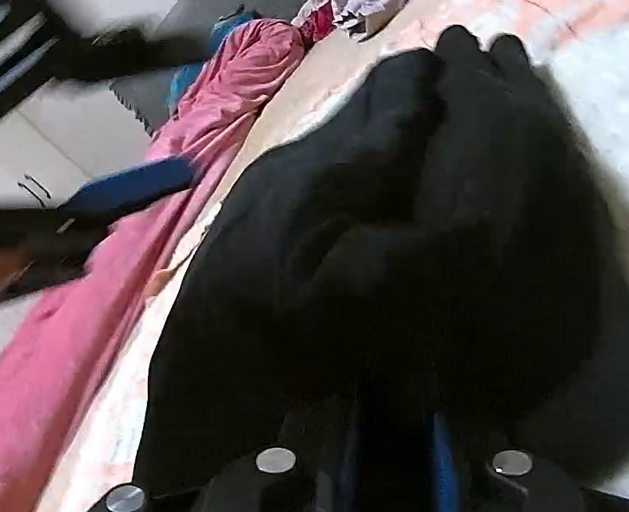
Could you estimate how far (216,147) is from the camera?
3.754 feet

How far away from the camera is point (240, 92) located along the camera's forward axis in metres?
1.379

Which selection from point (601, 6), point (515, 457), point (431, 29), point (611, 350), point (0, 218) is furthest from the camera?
point (431, 29)

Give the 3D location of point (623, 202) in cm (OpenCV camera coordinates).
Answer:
(9.2, -1.6, 12.6)

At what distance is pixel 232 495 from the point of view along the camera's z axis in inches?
2.72

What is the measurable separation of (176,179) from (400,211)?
11.2cm

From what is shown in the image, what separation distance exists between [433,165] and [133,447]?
34.8cm

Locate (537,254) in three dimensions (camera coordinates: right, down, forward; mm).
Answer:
(55, 0, 113)

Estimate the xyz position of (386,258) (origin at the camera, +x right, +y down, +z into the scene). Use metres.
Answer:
(0.016, 0.001, 0.109)

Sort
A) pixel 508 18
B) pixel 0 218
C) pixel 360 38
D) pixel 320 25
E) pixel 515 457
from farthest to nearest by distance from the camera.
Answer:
pixel 320 25 → pixel 360 38 → pixel 508 18 → pixel 0 218 → pixel 515 457

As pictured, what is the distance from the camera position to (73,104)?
2635 millimetres

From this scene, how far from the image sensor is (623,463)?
0.082 m

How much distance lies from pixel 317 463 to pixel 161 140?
3.854 feet

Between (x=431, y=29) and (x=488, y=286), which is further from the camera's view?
(x=431, y=29)

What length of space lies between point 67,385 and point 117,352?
0.109 meters

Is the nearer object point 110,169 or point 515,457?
point 515,457

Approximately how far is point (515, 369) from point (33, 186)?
121.54 inches

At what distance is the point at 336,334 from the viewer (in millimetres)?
109

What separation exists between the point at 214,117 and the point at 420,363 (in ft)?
4.042

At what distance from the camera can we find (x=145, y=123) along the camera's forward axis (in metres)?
2.393

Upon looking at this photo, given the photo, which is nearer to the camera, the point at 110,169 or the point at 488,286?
the point at 488,286

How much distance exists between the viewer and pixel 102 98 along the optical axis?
2572 millimetres

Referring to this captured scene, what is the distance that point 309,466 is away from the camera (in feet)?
0.263
